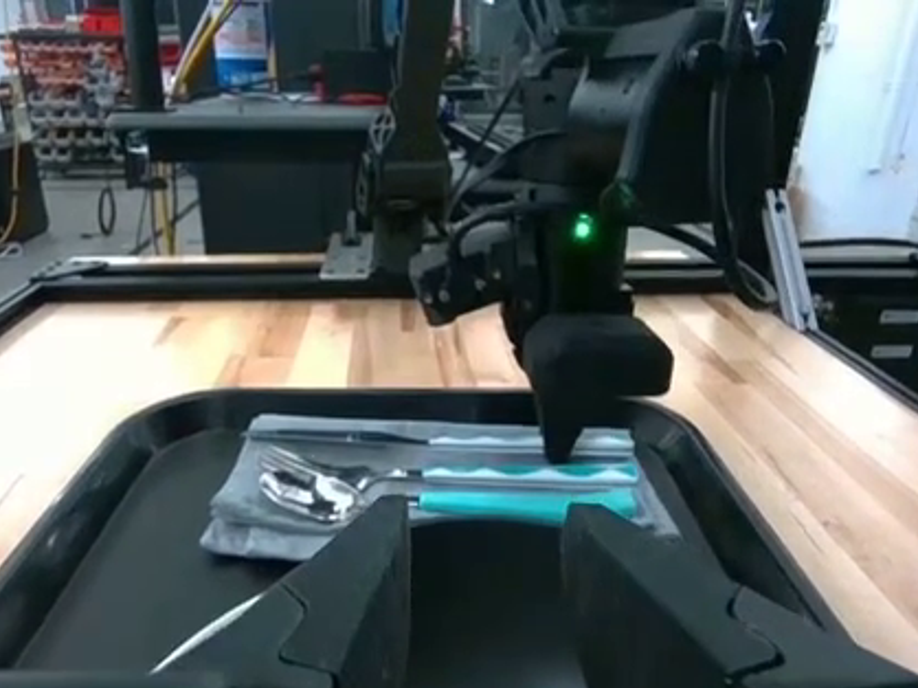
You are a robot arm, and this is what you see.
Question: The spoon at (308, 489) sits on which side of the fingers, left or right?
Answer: left

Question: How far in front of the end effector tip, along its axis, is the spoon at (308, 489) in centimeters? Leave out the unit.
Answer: 24.6

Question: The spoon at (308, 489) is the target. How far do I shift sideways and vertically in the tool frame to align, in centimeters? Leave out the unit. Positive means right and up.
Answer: -7.3, -11.9

